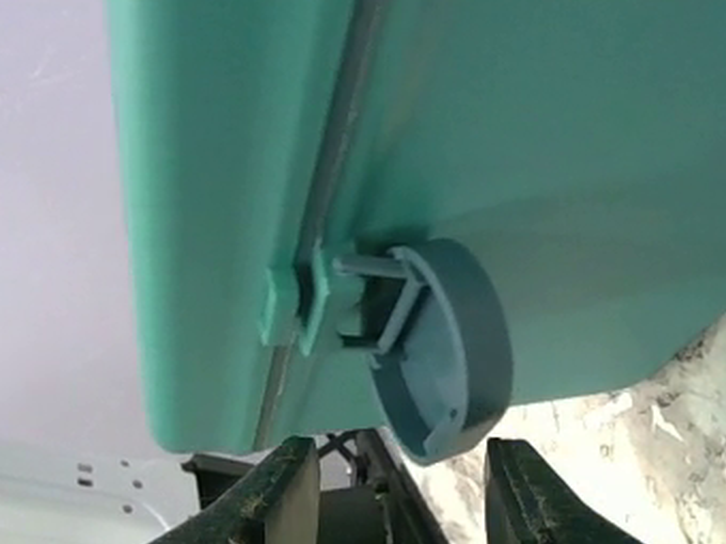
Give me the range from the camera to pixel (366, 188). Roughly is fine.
5 inches.
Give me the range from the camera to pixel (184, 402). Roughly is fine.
7 inches.
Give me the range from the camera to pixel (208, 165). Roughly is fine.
5 inches.
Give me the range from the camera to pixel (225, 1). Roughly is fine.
4 inches.
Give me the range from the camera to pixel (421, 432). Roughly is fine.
6 inches.
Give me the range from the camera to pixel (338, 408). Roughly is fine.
8 inches.
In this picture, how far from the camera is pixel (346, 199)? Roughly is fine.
5 inches.
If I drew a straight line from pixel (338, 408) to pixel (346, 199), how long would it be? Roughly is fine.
4 inches.
